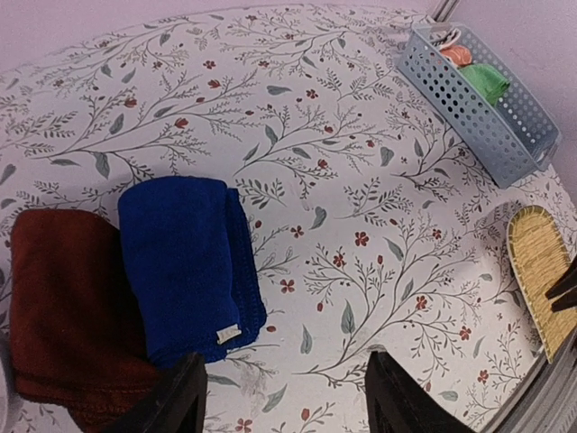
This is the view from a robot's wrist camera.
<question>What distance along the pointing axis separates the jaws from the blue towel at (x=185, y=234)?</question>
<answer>12.5 cm</answer>
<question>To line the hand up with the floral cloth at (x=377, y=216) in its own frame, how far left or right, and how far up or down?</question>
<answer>right by 9.9 cm; down by 5.7 cm</answer>
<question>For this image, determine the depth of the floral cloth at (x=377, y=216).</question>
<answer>32.6 cm</answer>
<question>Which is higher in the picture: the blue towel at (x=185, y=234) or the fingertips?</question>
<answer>the blue towel at (x=185, y=234)</answer>
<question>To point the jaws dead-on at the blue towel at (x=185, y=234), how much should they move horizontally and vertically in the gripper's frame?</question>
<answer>left by 7.4 cm; down by 2.1 cm</answer>
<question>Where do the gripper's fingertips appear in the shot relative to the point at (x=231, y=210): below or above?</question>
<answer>below</answer>
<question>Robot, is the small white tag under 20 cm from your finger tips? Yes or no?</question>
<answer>yes</answer>
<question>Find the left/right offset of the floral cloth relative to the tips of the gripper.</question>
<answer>right by 9.9 cm</answer>
